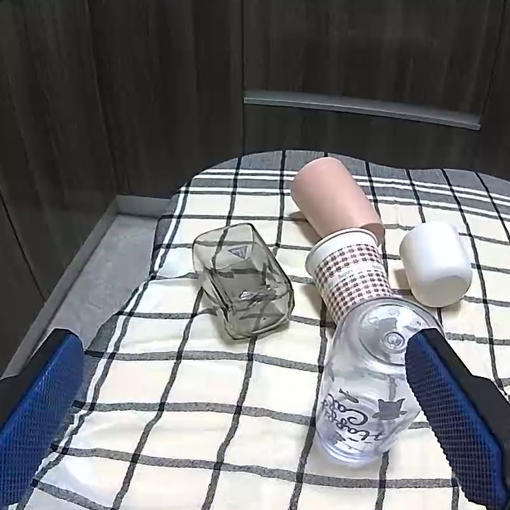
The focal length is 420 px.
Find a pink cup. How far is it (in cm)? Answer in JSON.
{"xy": [327, 195], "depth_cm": 45.0}
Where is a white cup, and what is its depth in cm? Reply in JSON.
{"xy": [435, 254], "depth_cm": 37.5}
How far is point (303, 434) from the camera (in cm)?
29.2
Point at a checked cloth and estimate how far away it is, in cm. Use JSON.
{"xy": [186, 509], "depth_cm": 24.1}
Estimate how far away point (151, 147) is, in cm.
113.1
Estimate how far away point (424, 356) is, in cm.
9.9
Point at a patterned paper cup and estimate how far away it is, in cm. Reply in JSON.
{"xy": [347, 270], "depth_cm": 35.9}
